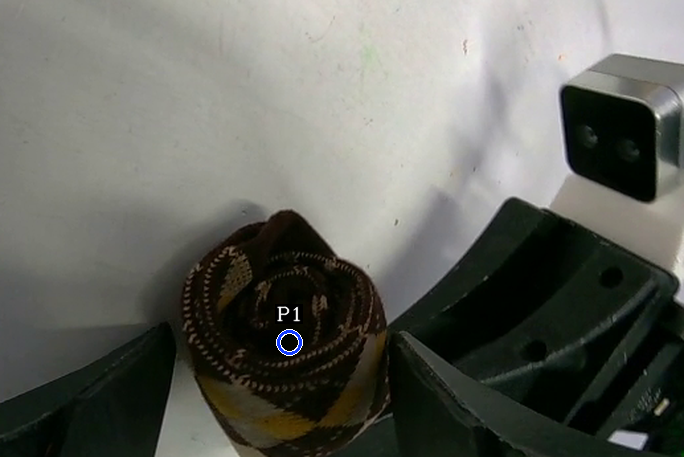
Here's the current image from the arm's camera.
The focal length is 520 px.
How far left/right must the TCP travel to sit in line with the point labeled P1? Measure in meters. 0.004 metres to the right.
